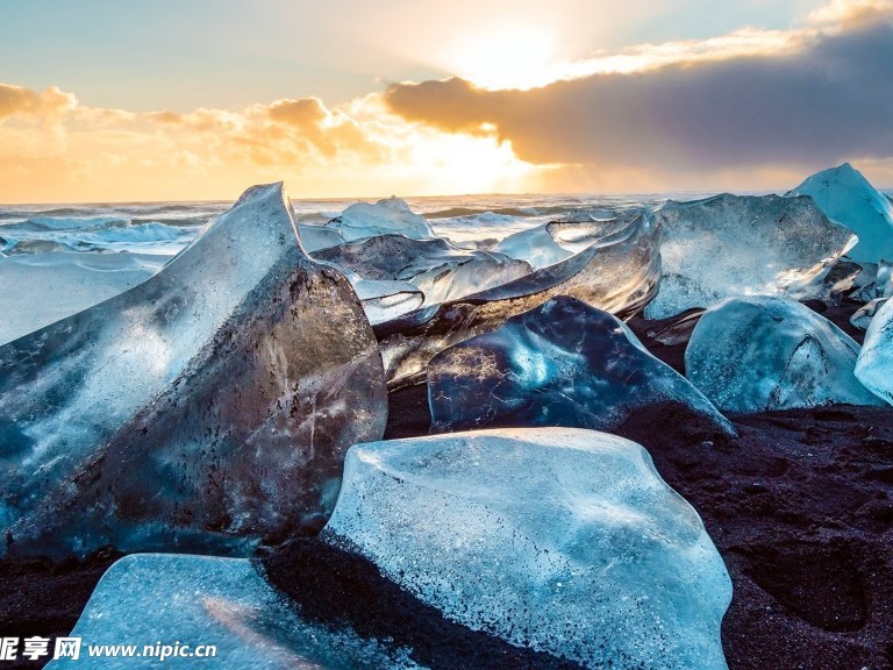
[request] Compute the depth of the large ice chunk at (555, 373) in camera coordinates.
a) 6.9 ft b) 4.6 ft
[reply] a
